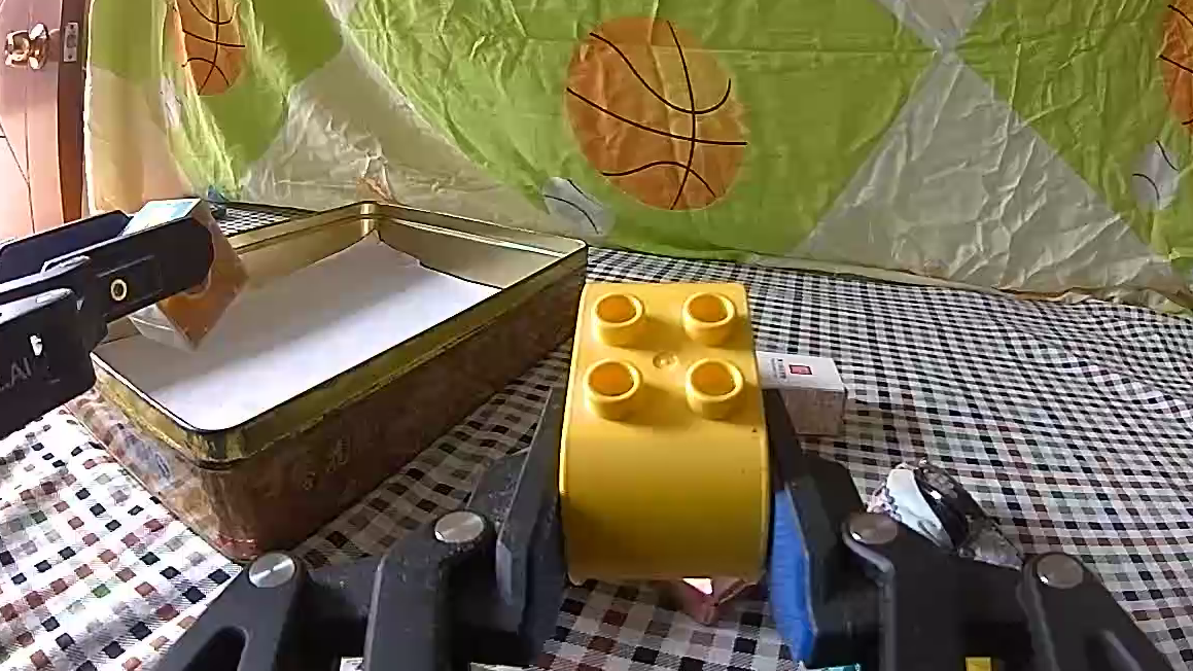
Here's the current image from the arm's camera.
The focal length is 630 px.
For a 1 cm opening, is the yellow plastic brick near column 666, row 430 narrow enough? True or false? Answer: False.
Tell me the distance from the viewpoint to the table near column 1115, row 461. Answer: About 25.7 cm.
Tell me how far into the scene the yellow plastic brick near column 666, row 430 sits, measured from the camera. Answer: About 9.2 cm.
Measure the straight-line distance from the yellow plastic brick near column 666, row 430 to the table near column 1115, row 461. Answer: About 30.4 cm.
